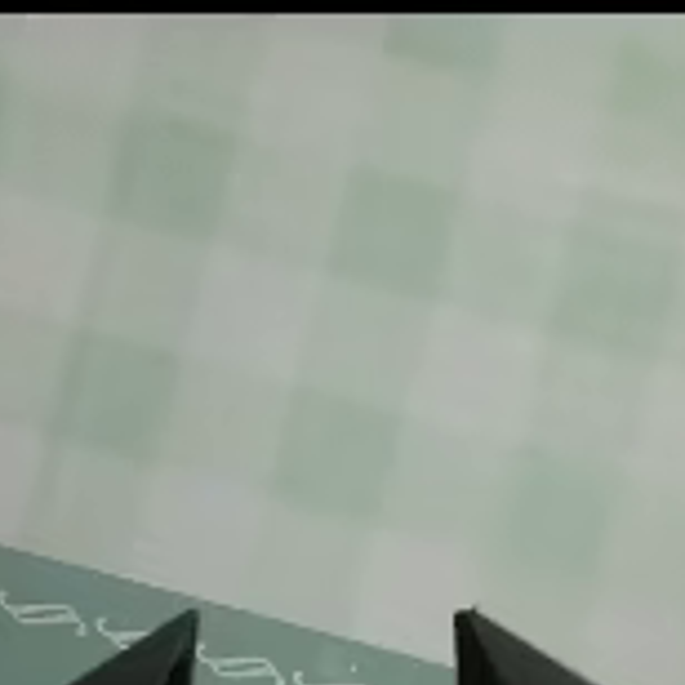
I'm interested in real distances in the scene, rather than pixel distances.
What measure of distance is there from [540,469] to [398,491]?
0.162ft

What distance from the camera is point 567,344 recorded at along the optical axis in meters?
0.351

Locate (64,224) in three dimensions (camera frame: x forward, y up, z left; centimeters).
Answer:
(34.6, 3.9, 9.4)

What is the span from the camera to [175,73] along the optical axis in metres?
0.348

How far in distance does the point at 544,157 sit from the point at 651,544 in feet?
0.449

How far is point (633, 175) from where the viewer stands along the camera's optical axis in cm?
35.3

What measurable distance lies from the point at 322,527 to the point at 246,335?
0.070m

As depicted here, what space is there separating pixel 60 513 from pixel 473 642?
0.672ft

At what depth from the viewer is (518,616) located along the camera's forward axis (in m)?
0.346

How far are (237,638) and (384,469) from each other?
0.077 m

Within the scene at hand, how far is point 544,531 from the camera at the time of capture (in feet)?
1.141

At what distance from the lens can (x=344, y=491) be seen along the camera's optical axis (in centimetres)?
34.6

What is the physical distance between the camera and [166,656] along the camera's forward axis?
0.164 meters

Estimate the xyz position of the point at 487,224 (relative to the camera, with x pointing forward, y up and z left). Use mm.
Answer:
(352, 40, -49)

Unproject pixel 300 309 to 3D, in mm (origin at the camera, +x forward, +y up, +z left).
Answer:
(348, 11, 14)

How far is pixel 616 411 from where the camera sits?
0.351 m

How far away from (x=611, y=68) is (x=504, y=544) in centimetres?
16.4

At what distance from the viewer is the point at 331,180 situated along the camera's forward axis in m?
0.350
